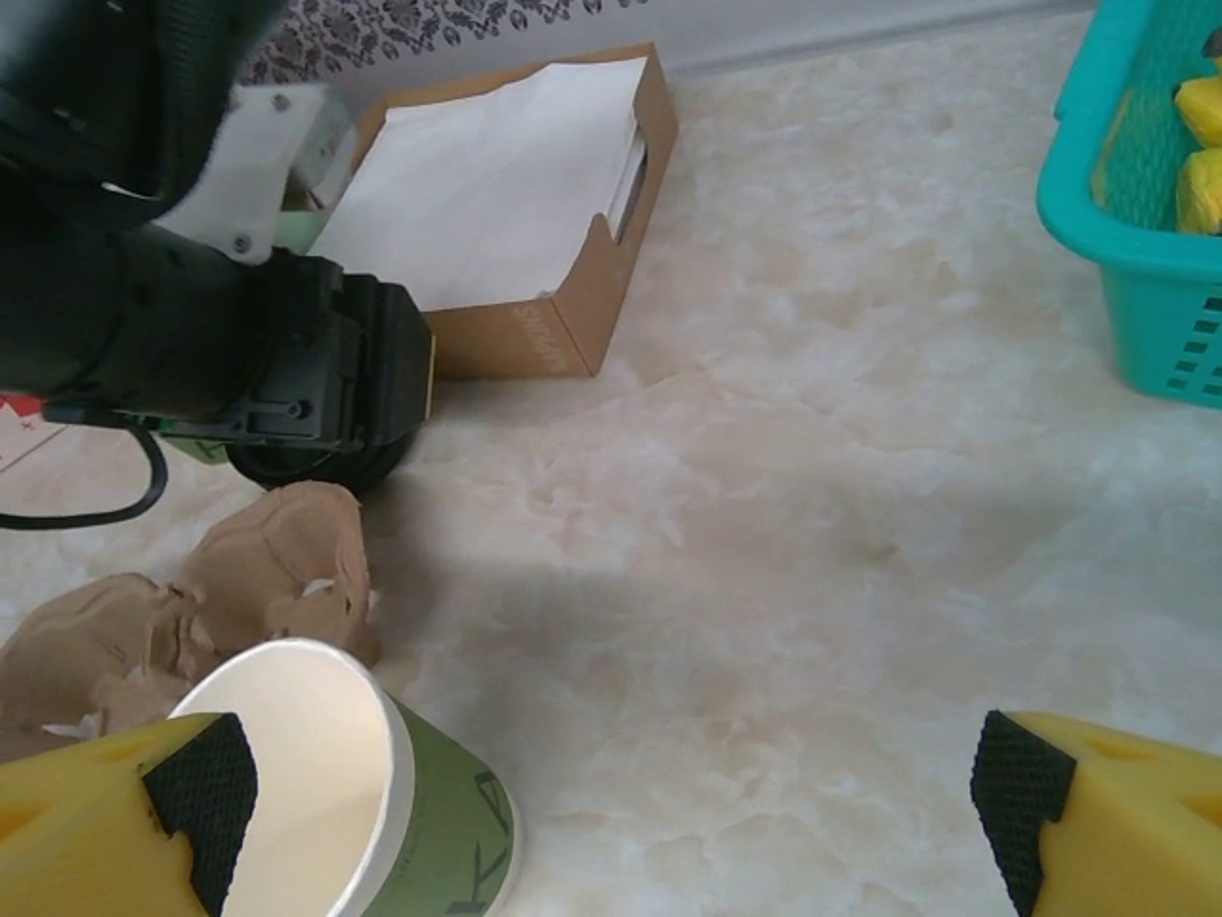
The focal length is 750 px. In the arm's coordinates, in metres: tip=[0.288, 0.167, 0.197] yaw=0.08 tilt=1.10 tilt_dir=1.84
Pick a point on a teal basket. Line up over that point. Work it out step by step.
Teal basket: pixel (1121, 144)
Going straight down, the gripper lands at: (815, 900)
Error right in the image: about 0.146 m
Error up in the image: about 0.206 m
Image right, in the arm's axes = (cos(yaw), sin(yaw)) = (cos(0.08), sin(0.08)) = (0.997, 0.080)
Image up, in the arm's axes = (-sin(yaw), cos(yaw)) = (-0.080, 0.997)
Move = error right * image right + error up * image up = 0.146 * (0.997, 0.080) + 0.206 * (-0.080, 0.997) = (0.129, 0.217) m
New position = tip + move = (0.288, 0.167) + (0.129, 0.217) = (0.417, 0.384) m
Distance to move = sqrt(0.129^2 + 0.217^2) = 0.252 m
Lined up before the move (within 0.02 m)? 0.252 >= 0.02, so no
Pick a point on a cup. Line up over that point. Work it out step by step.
Cup: pixel (333, 845)
Going straight down, the gripper lands at: (815, 900)
Error right in the image: about -0.144 m
Error up in the image: about 0.016 m
Image right, in the arm's axes = (cos(yaw), sin(yaw)) = (cos(0.08), sin(0.08)) = (0.997, 0.080)
Image up, in the arm's axes = (-sin(yaw), cos(yaw)) = (-0.080, 0.997)
Move = error right * image right + error up * image up = -0.144 * (0.997, 0.080) + 0.016 * (-0.080, 0.997) = (-0.145, 0.004) m
New position = tip + move = (0.288, 0.167) + (-0.145, 0.004) = (0.143, 0.171) m
Distance to move = sqrt((-0.145)^2 + 0.004^2) = 0.145 m
Lined up before the move (within 0.02 m)? 0.145 >= 0.02, so no
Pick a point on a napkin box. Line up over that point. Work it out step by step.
Napkin box: pixel (548, 335)
Going straight down, the gripper lands at: (815, 900)
Error right in the image: about -0.084 m
Error up in the image: about 0.239 m
Image right, in the arm's axes = (cos(yaw), sin(yaw)) = (cos(0.08), sin(0.08)) = (0.997, 0.080)
Image up, in the arm's axes = (-sin(yaw), cos(yaw)) = (-0.080, 0.997)
Move = error right * image right + error up * image up = -0.084 * (0.997, 0.080) + 0.239 * (-0.080, 0.997) = (-0.103, 0.232) m
New position = tip + move = (0.288, 0.167) + (-0.103, 0.232) = (0.185, 0.399) m
Distance to move = sqrt((-0.103)^2 + 0.232^2) = 0.254 m
Lined up before the move (within 0.02 m)? 0.254 >= 0.02, so no
